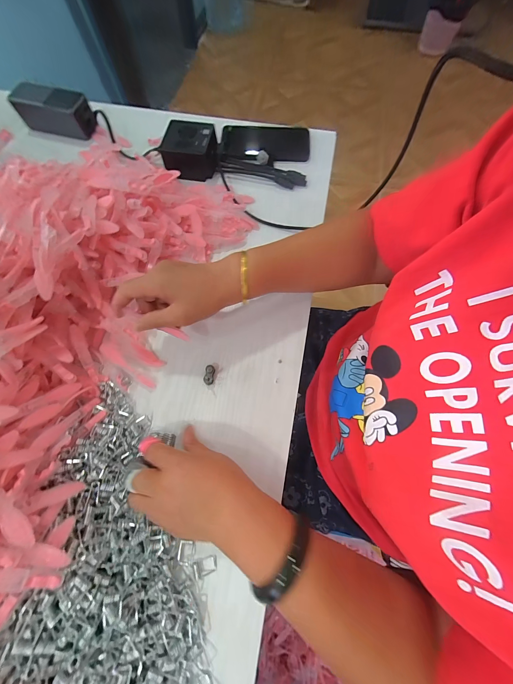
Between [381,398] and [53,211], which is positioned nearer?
[381,398]

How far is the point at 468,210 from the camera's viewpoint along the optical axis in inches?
7.80

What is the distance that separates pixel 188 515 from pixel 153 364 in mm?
179

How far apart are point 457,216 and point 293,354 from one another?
21.0 centimetres

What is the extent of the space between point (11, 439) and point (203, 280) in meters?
0.231

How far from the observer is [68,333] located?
12.66 inches

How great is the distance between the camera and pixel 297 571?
219mm

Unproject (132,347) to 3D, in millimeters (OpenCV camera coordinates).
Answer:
(-159, 6, 333)

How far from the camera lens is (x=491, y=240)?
179 mm

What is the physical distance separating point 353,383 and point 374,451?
0.331ft

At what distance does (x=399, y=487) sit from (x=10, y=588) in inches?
12.27

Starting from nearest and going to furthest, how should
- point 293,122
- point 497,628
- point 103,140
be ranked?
point 497,628 → point 103,140 → point 293,122

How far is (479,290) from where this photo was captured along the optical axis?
0.190 metres

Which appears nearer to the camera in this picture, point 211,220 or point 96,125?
point 211,220

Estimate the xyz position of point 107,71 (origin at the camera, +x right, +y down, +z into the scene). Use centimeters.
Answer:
(-61.2, -111.0, 105.5)

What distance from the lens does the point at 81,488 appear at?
10.17 inches

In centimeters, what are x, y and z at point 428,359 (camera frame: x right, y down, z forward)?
(14.9, 1.5, 22.6)

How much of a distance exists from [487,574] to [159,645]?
27.6 centimetres

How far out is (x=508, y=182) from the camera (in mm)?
175

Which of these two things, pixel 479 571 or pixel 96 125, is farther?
pixel 96 125

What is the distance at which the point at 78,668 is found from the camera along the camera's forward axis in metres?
0.210

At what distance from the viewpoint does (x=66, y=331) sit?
1.057 feet

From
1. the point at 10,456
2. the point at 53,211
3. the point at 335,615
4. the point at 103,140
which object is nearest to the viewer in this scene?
the point at 335,615
